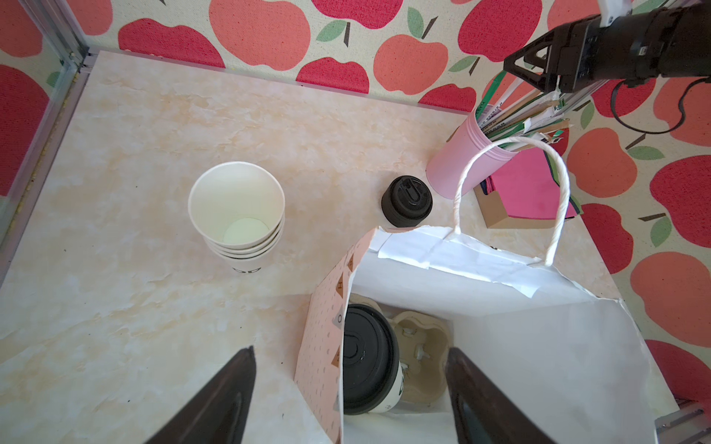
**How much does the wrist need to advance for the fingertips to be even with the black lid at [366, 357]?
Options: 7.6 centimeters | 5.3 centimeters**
7.6 centimeters

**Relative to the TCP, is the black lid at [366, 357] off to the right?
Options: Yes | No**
Yes

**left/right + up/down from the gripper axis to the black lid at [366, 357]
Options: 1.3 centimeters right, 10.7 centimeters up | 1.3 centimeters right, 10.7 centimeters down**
1.3 centimeters right, 10.7 centimeters down

